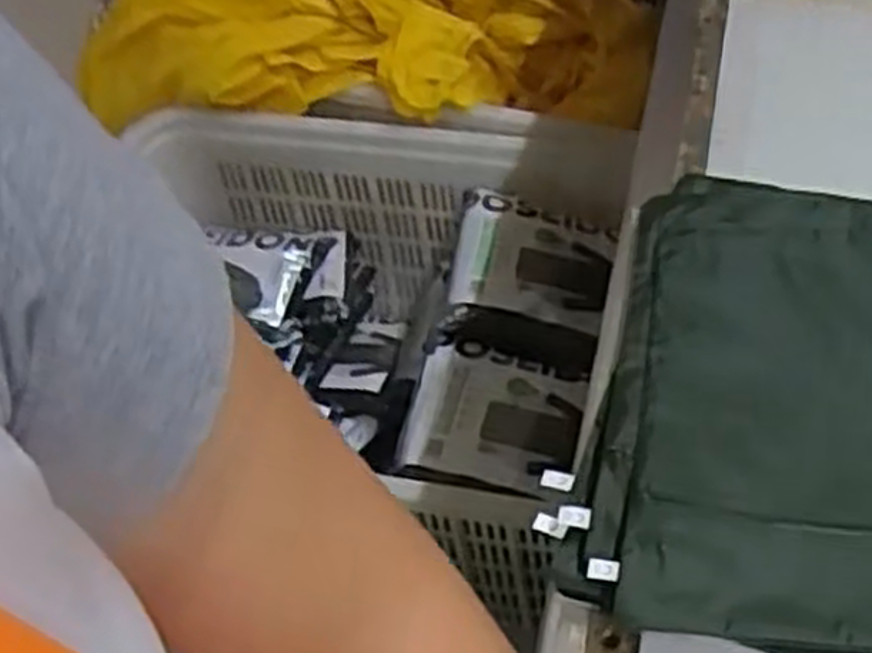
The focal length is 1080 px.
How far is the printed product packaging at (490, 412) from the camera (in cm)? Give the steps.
Opposite edges: (411, 401), (577, 436)
True span ≈ 19.4 cm
Span in the image = √((577 - 411)² + (436 - 401)²) = 170 px
Depth = focal length · true span / span in the image = 1080 · 19.4 / 170 = 123.2 cm
